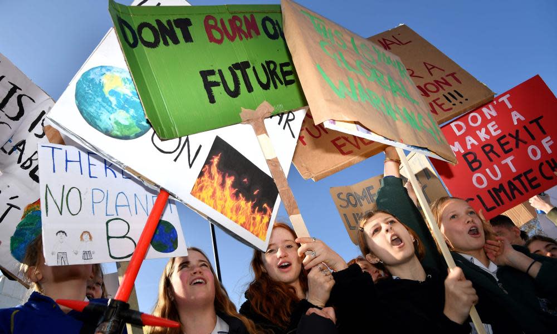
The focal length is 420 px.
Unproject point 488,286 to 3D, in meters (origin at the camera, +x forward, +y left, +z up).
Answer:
(2.11, -1.07, -0.61)

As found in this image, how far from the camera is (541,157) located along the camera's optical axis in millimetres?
3084

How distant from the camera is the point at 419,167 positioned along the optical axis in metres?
3.59

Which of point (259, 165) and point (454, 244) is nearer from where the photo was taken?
point (259, 165)

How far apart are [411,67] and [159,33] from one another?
2.16 metres

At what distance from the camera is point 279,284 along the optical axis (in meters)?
2.09

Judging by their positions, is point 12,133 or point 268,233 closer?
point 268,233

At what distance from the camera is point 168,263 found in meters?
2.14

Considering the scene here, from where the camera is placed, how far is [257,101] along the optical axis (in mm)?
1783

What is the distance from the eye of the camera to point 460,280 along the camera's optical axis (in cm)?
169

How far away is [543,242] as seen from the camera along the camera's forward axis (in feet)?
10.4

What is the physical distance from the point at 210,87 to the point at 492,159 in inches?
94.9

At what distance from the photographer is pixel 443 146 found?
219cm

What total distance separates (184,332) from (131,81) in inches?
44.1

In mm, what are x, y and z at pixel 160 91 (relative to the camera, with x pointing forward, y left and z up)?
(1512, 428, 274)

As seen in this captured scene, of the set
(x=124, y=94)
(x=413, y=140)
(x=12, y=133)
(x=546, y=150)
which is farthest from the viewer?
(x=546, y=150)

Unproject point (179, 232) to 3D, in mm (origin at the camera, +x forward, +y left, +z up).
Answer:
(1729, 411, -272)

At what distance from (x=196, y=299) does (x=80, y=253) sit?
0.67 metres

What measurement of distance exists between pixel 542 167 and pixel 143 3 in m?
2.92

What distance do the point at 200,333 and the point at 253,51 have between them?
1.30m

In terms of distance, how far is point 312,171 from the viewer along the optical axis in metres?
2.38

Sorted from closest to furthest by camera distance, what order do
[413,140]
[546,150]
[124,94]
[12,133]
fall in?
1. [124,94]
2. [413,140]
3. [12,133]
4. [546,150]

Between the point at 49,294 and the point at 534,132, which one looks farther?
the point at 534,132
